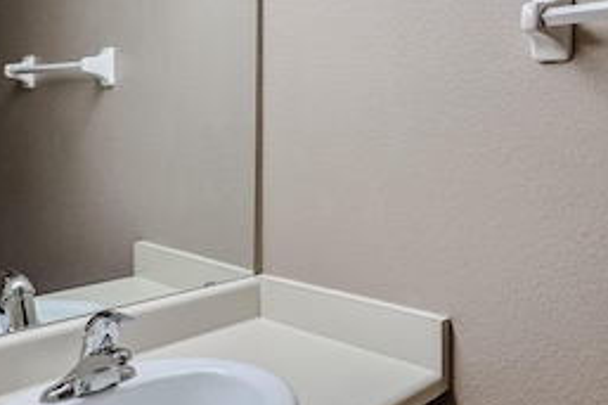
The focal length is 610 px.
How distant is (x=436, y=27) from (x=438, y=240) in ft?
1.28

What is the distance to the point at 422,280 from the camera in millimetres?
1147

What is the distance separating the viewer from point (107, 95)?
1369mm

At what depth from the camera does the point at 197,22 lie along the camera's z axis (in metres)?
1.41

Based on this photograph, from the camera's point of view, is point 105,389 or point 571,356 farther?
point 105,389

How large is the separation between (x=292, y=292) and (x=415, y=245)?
352 mm

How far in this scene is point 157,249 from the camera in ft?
4.70

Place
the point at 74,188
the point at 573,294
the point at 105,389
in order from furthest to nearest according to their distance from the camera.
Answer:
the point at 74,188, the point at 105,389, the point at 573,294

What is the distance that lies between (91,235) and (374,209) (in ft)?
1.92

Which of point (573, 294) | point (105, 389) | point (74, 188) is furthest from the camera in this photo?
point (74, 188)

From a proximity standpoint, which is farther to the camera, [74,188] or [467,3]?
[74,188]

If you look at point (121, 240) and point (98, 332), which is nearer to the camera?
point (98, 332)

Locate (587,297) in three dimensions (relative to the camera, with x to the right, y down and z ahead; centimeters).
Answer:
(45, 15, 91)

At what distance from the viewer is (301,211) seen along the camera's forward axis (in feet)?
4.49

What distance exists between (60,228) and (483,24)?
91 cm

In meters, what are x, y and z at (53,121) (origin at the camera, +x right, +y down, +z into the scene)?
(-0.47, -0.17, 1.29)

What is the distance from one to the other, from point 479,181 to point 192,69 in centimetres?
73

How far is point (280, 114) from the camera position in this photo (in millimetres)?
1395

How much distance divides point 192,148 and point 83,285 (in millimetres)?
349

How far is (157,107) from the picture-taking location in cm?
142

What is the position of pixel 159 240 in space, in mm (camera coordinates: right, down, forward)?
(-294, 71, 1437)

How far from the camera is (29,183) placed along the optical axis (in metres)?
1.29

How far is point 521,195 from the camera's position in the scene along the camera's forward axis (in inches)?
38.5
